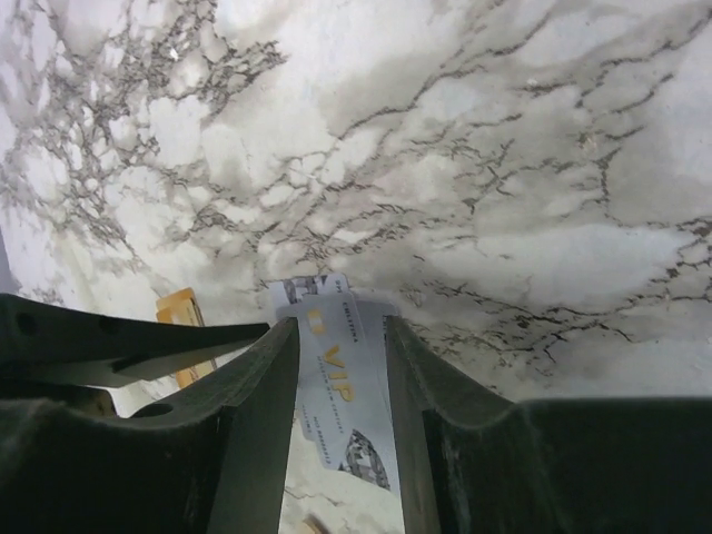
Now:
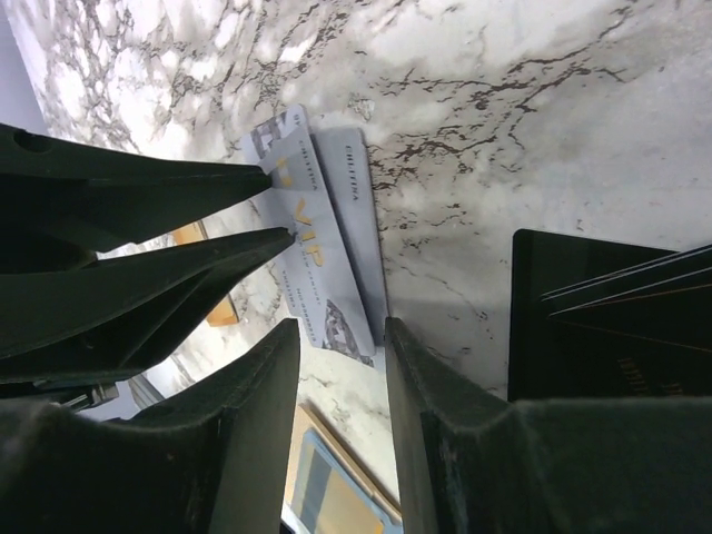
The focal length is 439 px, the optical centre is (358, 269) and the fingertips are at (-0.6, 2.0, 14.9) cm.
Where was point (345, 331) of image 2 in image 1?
[372, 456]
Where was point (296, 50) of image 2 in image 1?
[352, 235]
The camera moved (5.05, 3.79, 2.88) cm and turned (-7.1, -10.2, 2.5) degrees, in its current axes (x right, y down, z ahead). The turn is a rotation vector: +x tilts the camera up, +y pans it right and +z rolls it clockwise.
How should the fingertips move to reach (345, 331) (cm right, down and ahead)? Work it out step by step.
Same point in image 1: (372, 456)
Lens distortion: small
Corrected for the turn = (372, 456) rotated by (7.1, 10.2, -2.5) degrees = (456, 396)
Parallax in x = 456 − 345 = 111 px
Pixels from centre = 456 − 358 = 98 px
Depth = (focal length × move right − pixels from centre × move ahead) ÷ parallax = (439 × 5.05 − 98 × 2.88) ÷ 111 = (2216.95 − 282.24) ÷ 111 = 1934.71 ÷ 111 = 17.4 cm
Right of the camera = (x − centre x) × depth ÷ focal length = (345 − 358) × 17.4 ÷ 439 = -0.5 cm
Down from the camera = (y − centre y) × depth ÷ focal length = (331 − 269) × 17.4 ÷ 439 = 2.5 cm
From the fingertips = (right, down, depth) − fingertips = (-0.5, 2.5, 17.4) − (-0.6, 2.0, 14.9) = (0.1, 0.5, 2.5) cm
Between the fingers? no
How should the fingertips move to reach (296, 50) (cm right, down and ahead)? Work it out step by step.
Same point in image 1: (352, 235)
Lens distortion: small
Corrected for the turn = (352, 235) rotated by (7.1, 10.2, -2.5) degrees = (429, 177)
Parallax in x = 429 − 296 = 133 px
Pixels from centre = 429 − 358 = 71 px
Depth = (focal length × move right − pixels from centre × move ahead) ÷ parallax = (439 × 5.05 − 71 × 2.88) ÷ 133 = (2216.95 − 204.48) ÷ 133 = 2012.47 ÷ 133 = 15.1 cm
Right of the camera = (x − centre x) × depth ÷ focal length = (296 − 358) × 15.1 ÷ 439 = -2.1 cm
Down from the camera = (y − centre y) × depth ÷ focal length = (50 − 269) × 15.1 ÷ 439 = -7.5 cm
From the fingertips = (right, down, depth) − fingertips = (-2.1, -7.5, 15.1) − (-0.6, 2.0, 14.9) = (-1.5, -9.5, 0.2) cm
Between the fingers? no
